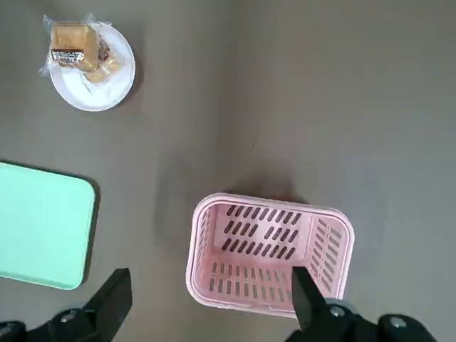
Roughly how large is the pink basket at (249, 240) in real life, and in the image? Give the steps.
True span ≈ 27.6 cm
Edges: (190, 246), (348, 267)
Span in pixels = √((348 - 190)² + (267 - 246)²) = 159 px
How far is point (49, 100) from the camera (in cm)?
60.5
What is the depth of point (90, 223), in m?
0.63
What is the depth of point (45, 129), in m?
0.61
